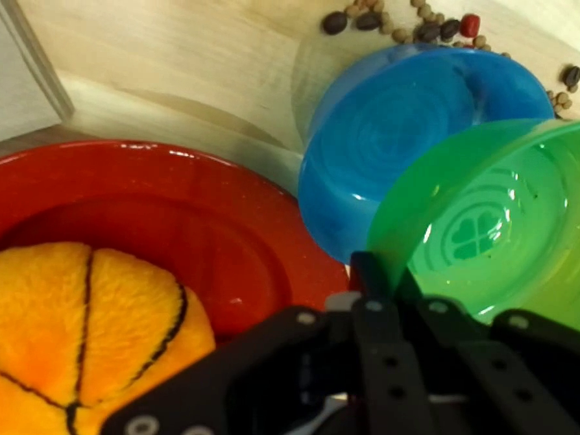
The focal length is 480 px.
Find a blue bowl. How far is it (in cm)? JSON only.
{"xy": [398, 136], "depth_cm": 24.5}
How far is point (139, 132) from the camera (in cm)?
23.0
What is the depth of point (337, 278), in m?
0.285
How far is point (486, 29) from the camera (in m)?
0.225
